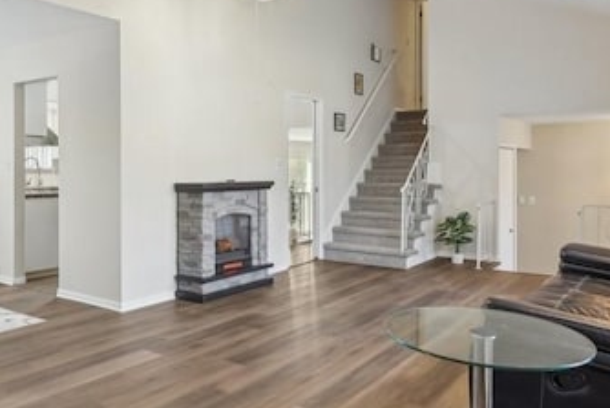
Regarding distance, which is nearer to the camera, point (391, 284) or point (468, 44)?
point (391, 284)

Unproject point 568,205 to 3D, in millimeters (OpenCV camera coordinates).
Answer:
(4177, 13, 9725)

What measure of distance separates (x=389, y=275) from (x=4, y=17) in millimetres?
5076

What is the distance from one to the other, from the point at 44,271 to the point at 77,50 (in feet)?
9.30

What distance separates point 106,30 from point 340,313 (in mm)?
3353

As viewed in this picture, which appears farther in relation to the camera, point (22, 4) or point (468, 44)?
point (468, 44)

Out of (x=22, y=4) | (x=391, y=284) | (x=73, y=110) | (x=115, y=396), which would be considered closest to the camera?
(x=115, y=396)

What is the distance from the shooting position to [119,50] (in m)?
4.87

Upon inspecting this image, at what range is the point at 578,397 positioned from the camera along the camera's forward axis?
241cm

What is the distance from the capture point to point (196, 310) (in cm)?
515

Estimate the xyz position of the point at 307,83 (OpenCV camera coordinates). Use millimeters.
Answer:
(6, -1648, 7693)

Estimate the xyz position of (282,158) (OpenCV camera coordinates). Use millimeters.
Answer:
(-319, -588, 7194)

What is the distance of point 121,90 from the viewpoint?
4897 millimetres

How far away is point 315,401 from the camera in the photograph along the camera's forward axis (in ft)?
10.7

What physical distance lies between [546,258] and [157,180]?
724 centimetres

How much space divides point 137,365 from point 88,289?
1.81m

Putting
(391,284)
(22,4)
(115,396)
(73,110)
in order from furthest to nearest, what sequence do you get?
(391,284) > (73,110) > (22,4) > (115,396)

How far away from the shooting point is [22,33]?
523 cm

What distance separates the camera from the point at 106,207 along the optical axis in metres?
5.03

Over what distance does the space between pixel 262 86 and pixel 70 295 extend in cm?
327

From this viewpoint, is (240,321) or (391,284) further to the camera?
(391,284)

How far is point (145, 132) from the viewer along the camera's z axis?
5157 millimetres

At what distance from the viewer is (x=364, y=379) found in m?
3.62
